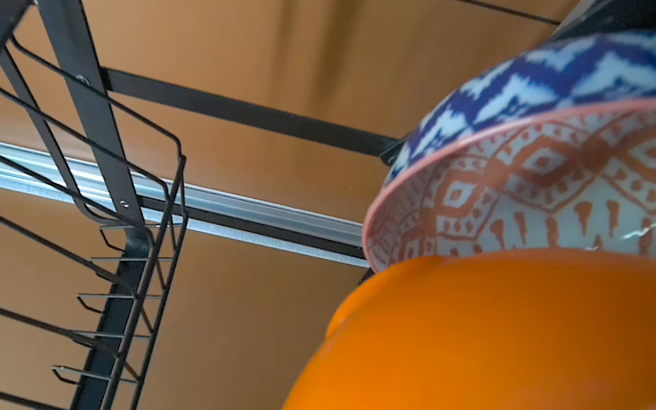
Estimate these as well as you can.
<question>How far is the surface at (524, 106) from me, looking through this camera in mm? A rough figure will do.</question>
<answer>106 mm</answer>
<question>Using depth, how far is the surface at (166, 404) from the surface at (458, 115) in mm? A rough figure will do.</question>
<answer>482 mm</answer>
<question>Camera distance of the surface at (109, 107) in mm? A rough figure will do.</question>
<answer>183 mm</answer>
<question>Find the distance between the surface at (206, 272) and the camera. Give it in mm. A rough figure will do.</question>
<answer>549 mm</answer>
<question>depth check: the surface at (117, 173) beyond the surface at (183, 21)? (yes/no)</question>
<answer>no</answer>
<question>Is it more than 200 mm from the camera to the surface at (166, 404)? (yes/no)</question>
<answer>yes</answer>
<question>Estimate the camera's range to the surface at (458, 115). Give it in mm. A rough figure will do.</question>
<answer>120 mm</answer>
